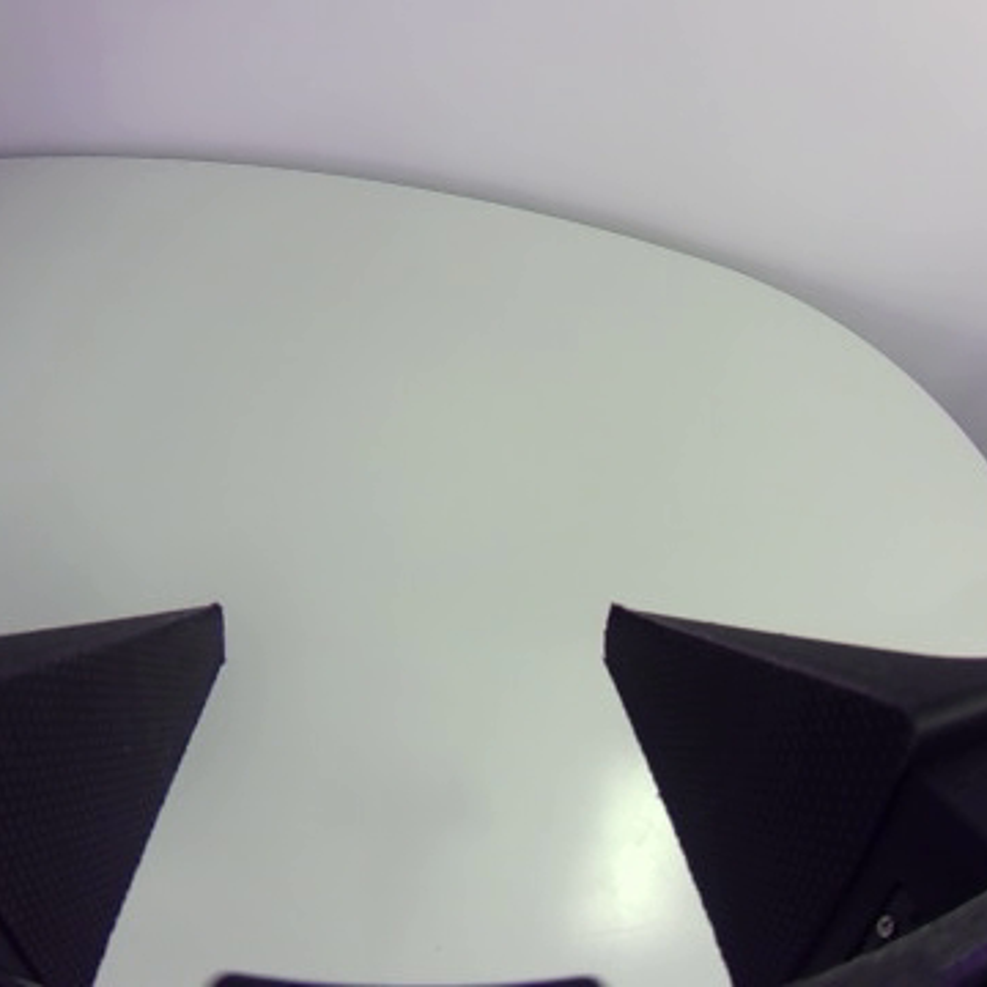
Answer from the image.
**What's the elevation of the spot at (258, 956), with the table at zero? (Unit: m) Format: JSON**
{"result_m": 0.00}

